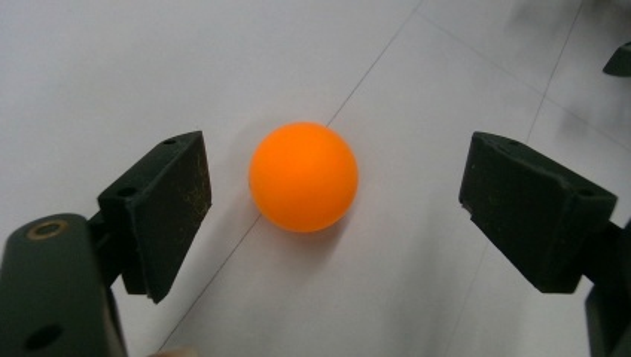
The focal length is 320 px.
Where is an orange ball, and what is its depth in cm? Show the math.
Pixel: (302, 165)
Endpoints: (303, 122), (303, 231)
Span in the image = 231 − 122 = 109 px
Real span ≈ 3.8 cm
Distance = focal length × real span / span in the image = 320 × 3.8 / 109 = 11.2 cm
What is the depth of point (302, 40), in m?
0.17
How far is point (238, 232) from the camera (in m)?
0.13
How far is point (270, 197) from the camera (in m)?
0.11
